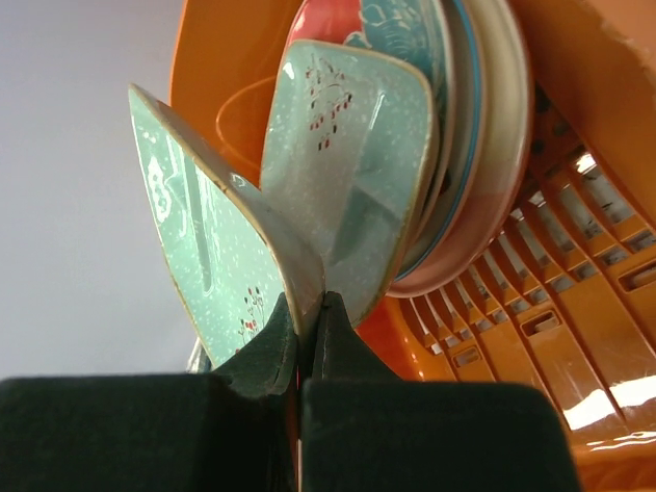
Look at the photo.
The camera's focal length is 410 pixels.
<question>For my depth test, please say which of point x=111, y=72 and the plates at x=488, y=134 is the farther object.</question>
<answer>point x=111, y=72</answer>
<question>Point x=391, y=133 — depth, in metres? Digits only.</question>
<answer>0.202</answer>
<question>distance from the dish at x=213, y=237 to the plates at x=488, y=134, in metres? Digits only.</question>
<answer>0.140</answer>
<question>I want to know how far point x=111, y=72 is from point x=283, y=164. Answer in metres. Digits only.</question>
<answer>0.190</answer>
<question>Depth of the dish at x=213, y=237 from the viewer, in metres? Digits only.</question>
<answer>0.198</answer>
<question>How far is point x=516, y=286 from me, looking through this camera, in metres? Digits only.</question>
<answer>0.255</answer>
